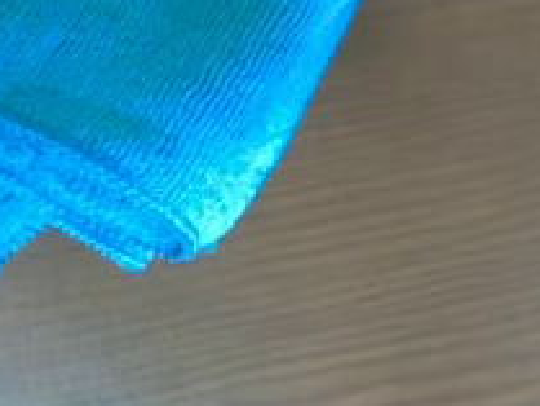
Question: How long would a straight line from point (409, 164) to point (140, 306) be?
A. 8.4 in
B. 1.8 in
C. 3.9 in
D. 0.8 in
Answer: C.

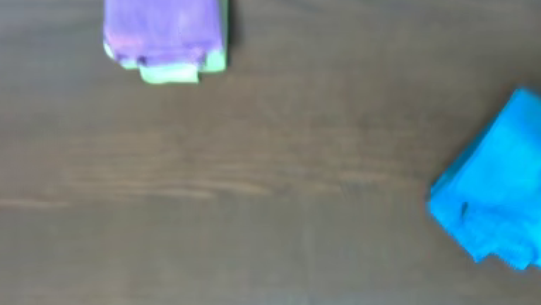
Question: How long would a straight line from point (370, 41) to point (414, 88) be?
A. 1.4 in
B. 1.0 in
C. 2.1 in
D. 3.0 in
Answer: D.

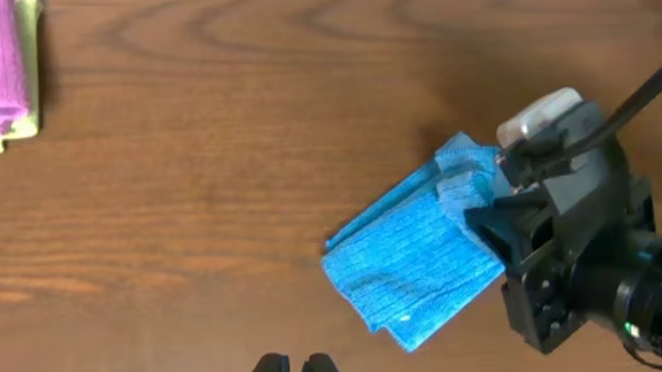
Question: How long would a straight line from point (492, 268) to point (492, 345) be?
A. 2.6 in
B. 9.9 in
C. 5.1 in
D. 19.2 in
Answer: A.

